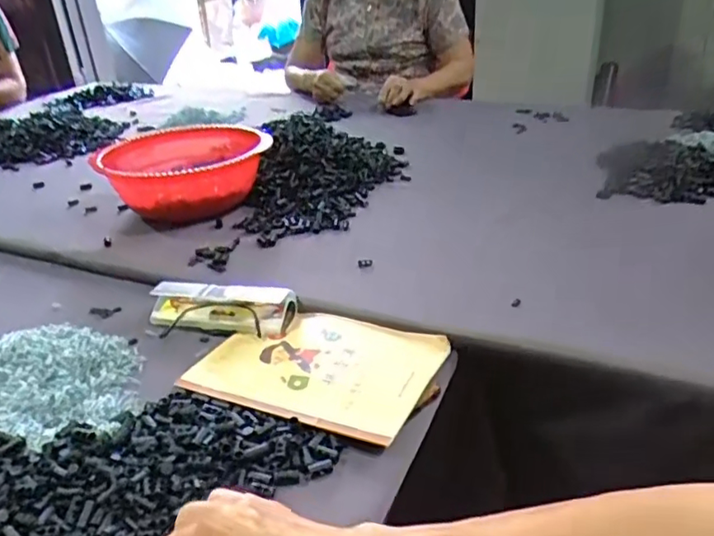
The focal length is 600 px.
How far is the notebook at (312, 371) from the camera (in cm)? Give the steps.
Endpoints: (175, 383), (450, 345)
Real span ≈ 25.1 cm
Span in the image = √((450 − 175)² + (383 − 345)²) = 278 px
Depth = focal length × real span ÷ span in the image = 600 × 25.1 ÷ 278 = 54.2 cm
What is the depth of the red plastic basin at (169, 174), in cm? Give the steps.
Endpoints: (91, 166), (272, 138)
Real span ≈ 26.3 cm
Span in the image = √((272 − 91)² + (166 − 138)²) = 183 px
Depth = focal length × real span ÷ span in the image = 600 × 26.3 ÷ 183 = 86.2 cm
